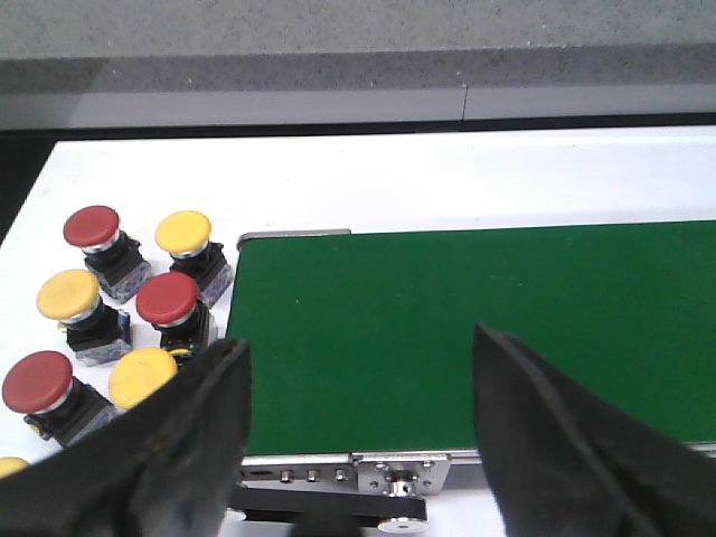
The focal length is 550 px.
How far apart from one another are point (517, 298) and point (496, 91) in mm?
249

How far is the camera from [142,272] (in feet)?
1.434

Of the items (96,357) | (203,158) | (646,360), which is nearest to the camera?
(646,360)

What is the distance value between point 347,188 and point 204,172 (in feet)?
0.456

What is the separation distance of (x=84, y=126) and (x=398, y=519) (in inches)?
18.91

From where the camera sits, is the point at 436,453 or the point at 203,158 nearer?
the point at 436,453

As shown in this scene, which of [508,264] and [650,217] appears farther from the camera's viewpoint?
[650,217]

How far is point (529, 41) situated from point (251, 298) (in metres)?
0.326

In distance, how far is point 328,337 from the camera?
335 mm

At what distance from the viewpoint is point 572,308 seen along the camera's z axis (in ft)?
1.121

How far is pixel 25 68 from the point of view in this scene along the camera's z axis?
0.499 metres

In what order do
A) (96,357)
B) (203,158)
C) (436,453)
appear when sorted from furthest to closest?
(203,158) > (96,357) > (436,453)

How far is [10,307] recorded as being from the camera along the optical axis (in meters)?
0.438

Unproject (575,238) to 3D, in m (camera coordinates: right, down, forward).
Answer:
(0.146, -0.005, 0.375)

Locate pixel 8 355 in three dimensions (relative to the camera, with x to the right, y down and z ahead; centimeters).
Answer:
(-25.9, 8.1, 41.1)

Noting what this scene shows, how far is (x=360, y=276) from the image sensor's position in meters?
0.362

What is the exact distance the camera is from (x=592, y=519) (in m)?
0.068

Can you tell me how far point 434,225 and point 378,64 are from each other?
0.152 m

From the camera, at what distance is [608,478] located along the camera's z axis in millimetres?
64

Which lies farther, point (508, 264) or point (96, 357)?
point (96, 357)

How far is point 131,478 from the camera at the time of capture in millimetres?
64

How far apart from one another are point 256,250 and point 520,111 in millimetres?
313

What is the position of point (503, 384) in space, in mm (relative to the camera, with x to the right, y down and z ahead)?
(27, 25, 102)
